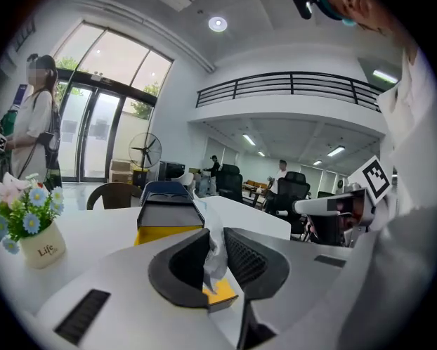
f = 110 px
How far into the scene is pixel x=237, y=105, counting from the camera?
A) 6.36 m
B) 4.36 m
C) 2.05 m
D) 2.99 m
C
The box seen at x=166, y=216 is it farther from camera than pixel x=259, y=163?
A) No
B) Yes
A
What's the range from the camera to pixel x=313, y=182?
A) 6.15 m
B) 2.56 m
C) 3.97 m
C
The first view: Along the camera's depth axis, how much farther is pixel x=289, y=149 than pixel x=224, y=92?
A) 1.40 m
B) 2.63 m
A
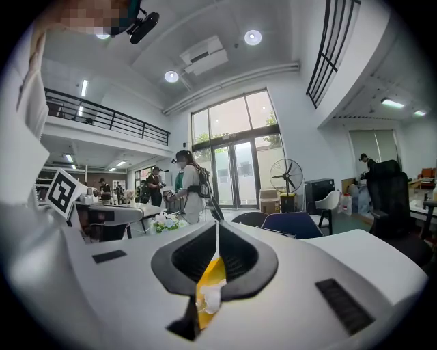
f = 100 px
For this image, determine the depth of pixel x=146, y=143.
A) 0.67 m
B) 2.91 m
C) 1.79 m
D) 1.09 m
B
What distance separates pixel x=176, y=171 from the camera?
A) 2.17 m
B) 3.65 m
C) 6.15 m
B
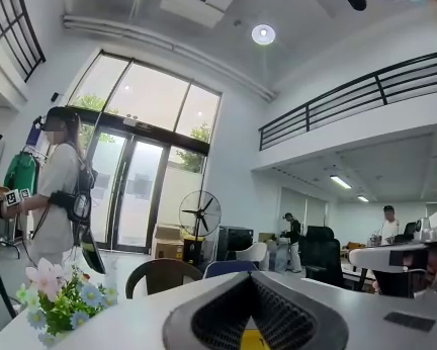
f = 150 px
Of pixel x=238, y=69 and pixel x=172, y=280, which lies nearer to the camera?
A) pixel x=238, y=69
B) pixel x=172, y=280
B
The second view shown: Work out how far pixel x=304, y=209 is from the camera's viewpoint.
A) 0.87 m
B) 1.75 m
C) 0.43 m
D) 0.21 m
B
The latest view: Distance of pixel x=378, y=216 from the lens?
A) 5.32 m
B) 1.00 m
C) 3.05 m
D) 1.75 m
C
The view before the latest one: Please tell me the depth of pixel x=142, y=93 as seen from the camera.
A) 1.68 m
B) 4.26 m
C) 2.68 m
C
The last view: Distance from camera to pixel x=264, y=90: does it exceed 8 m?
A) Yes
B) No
B
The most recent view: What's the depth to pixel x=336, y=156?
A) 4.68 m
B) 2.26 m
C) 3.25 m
B
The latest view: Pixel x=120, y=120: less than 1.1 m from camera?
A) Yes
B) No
B
